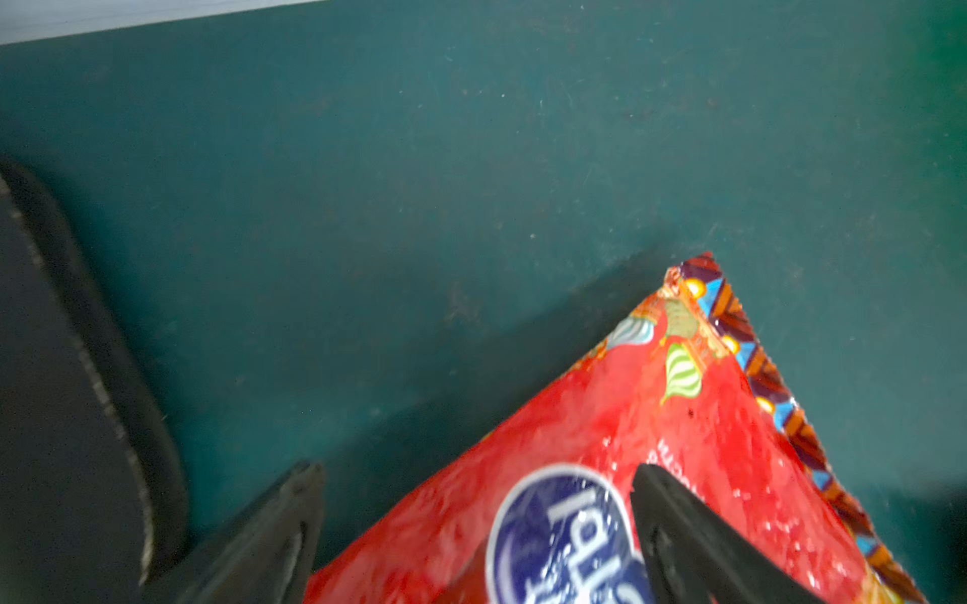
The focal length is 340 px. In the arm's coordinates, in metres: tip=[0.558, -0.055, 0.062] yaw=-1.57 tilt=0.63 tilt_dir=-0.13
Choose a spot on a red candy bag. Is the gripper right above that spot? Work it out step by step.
Red candy bag: pixel (515, 529)
Going straight down, the gripper lands at: (472, 453)
Offset right in the picture: about 0.012 m
Offset up in the picture: about -0.017 m
Picture right, in the arm's axes = (cos(yaw), sin(yaw)) = (cos(-1.57), sin(-1.57)) = (0.001, -1.000)
Picture up, in the arm's axes = (-sin(yaw), cos(yaw)) = (1.000, 0.001)
Move = offset right * picture right + offset up * picture up = 0.012 * (0.001, -1.000) + (-0.017) * (1.000, 0.001) = (-0.017, -0.012) m
New position = tip + move = (0.558, -0.055) + (-0.017, -0.012) = (0.541, -0.067) m
Length of the move = sqrt((-0.017)^2 + (-0.012)^2) = 0.021 m
Lined up (within 0.02 m)? 0.021 >= 0.02, so no
